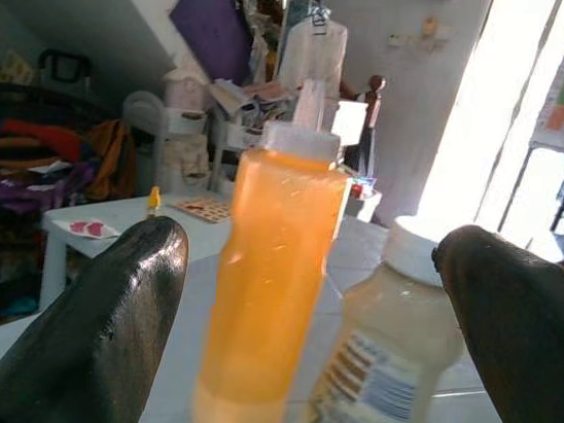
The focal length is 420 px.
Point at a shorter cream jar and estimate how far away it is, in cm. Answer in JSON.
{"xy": [385, 367], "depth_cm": 18.5}
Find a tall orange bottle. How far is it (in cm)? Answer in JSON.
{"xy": [267, 296], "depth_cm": 20.1}
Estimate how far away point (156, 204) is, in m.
1.059
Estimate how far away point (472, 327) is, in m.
0.086
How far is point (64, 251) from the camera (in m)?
1.171
